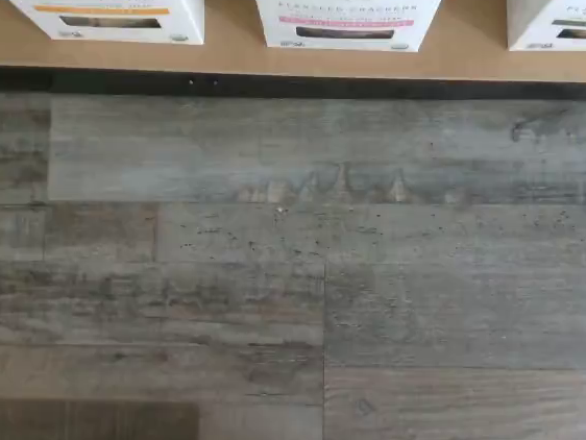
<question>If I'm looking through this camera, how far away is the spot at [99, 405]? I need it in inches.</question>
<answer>I'd estimate 21.6 inches.</answer>
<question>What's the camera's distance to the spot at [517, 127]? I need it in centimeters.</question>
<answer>The camera is 55.9 centimeters from the spot at [517, 127].</answer>
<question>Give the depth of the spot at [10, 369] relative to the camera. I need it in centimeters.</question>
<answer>I'd say 55.6 centimeters.</answer>
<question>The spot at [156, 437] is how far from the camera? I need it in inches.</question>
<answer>Roughly 21.4 inches from the viewpoint.</answer>
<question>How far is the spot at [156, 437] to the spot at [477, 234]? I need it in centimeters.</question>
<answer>Around 32.9 centimeters, point to point.</answer>
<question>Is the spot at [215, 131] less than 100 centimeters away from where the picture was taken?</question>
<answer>Yep</answer>
